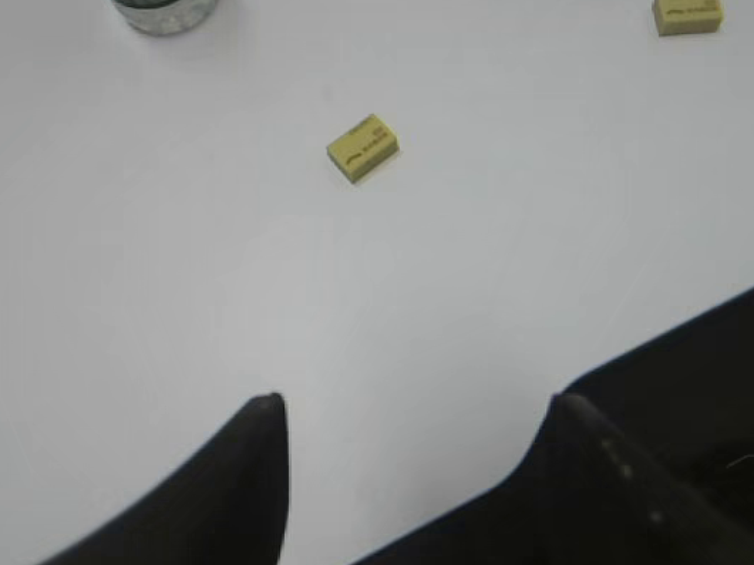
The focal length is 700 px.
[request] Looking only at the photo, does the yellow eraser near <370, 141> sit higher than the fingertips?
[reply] Yes.
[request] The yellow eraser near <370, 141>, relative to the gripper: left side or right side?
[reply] That's left.
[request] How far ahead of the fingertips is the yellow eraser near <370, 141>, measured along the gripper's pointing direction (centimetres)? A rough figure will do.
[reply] Approx. 26 cm.
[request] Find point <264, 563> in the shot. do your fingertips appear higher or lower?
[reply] The fingertips are higher in the shot.
